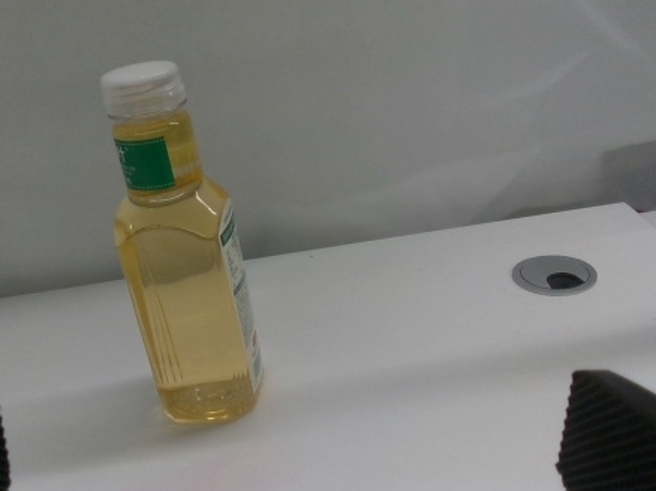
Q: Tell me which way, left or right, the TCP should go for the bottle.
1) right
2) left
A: 2
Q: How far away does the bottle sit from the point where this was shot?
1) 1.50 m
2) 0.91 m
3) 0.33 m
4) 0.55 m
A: 3
